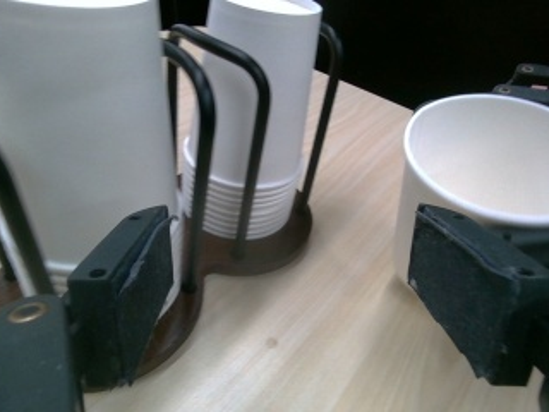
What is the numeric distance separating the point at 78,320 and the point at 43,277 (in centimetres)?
6.6

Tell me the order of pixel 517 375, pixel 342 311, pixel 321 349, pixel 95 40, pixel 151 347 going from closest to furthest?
1. pixel 517 375
2. pixel 95 40
3. pixel 151 347
4. pixel 321 349
5. pixel 342 311

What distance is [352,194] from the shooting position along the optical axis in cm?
31.7

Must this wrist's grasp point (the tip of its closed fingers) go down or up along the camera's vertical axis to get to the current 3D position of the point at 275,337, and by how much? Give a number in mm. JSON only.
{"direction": "down", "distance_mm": 64}

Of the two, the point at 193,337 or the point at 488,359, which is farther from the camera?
the point at 193,337

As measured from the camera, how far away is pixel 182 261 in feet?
0.62

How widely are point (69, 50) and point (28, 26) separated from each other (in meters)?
0.01

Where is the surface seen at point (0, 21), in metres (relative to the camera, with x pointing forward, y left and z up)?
(0.090, 0.069, 0.047)

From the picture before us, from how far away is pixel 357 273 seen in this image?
0.25 m

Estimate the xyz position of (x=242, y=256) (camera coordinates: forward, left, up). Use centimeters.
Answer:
(22.5, 1.9, -3.1)

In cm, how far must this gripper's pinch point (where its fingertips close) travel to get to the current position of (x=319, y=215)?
17.9

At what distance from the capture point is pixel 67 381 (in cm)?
5.1

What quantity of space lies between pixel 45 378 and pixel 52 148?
81 mm

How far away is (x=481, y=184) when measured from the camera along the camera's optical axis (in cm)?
19.6

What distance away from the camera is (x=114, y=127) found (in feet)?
0.38

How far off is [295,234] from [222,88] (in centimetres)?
11.1

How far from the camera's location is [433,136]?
188 millimetres

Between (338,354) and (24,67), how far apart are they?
0.19 m

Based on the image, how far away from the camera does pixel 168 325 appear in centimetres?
18.4

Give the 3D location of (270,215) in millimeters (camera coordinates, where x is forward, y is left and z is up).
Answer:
(229, 3, -6)

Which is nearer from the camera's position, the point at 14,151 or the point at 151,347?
the point at 14,151

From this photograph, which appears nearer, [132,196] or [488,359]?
[488,359]

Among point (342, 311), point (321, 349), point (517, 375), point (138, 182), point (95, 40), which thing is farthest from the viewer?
point (342, 311)

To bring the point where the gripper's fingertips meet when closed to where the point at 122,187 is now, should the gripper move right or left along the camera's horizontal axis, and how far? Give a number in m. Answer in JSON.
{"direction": "left", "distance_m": 0.057}

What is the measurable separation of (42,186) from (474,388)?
0.23m

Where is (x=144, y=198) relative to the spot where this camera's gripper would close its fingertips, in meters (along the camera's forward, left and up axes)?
(0.025, 0.053, 0.010)

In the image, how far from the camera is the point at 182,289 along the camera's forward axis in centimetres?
19.9
